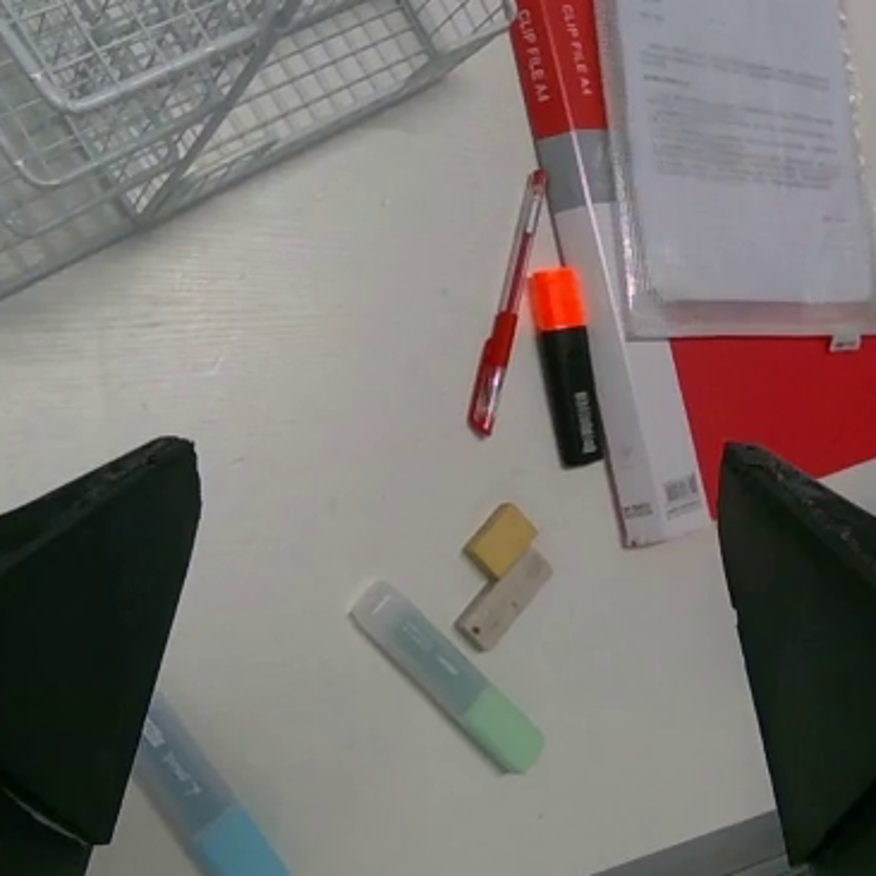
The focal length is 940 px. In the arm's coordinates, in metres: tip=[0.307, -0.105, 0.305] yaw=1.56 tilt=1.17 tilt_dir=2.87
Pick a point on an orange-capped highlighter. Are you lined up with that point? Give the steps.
Orange-capped highlighter: pixel (556, 288)
Going straight down, the gripper lands at: (128, 520)
Gap right in the image ≈ 0.203 m
Gap up in the image ≈ 0.125 m
Image right, in the arm's axes = (cos(yaw), sin(yaw)) = (cos(1.56), sin(1.56)) = (0.011, 1.000)
Image up, in the arm's axes = (-sin(yaw), cos(yaw)) = (-1.000, 0.011)
Move = gap right · image right + gap up · image up = 0.203 · (0.011, 1.000) + 0.125 · (-1.000, 0.011) = (-0.123, 0.204) m
New position = tip + move = (0.307, -0.105) + (-0.123, 0.204) = (0.184, 0.099) m
Distance to move = √((-0.123)² + 0.204²) = 0.238 m
Lined up (within 0.02 m)? 0.238 ≥ 0.02, so no
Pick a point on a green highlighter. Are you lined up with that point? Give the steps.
Green highlighter: pixel (422, 652)
Going straight down, the gripper lands at: (128, 520)
Gap right in the image ≈ 0.135 m
Gap up in the image ≈ -0.059 m
Image right, in the arm's axes = (cos(yaw), sin(yaw)) = (cos(1.56), sin(1.56)) = (0.011, 1.000)
Image up, in the arm's axes = (-sin(yaw), cos(yaw)) = (-1.000, 0.011)
Move = gap right · image right + gap up · image up = 0.135 · (0.011, 1.000) + (-0.059) · (-1.000, 0.011) = (0.060, 0.134) m
New position = tip + move = (0.307, -0.105) + (0.060, 0.134) = (0.367, 0.029) m
Distance to move = √(0.060² + 0.134²) = 0.147 m
Lined up (within 0.02 m)? 0.147 ≥ 0.02, so no
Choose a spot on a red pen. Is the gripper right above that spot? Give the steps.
Red pen: pixel (496, 348)
Going straight down, the gripper lands at: (128, 520)
Gap right in the image ≈ 0.172 m
Gap up in the image ≈ 0.091 m
Image right, in the arm's axes = (cos(yaw), sin(yaw)) = (cos(1.56), sin(1.56)) = (0.011, 1.000)
Image up, in the arm's axes = (-sin(yaw), cos(yaw)) = (-1.000, 0.011)
Move = gap right · image right + gap up · image up = 0.172 · (0.011, 1.000) + 0.091 · (-1.000, 0.011) = (-0.089, 0.173) m
New position = tip + move = (0.307, -0.105) + (-0.089, 0.173) = (0.218, 0.068) m
Distance to move = √((-0.089)² + 0.173²) = 0.195 m
Lined up (within 0.02 m)? 0.195 ≥ 0.02, so no
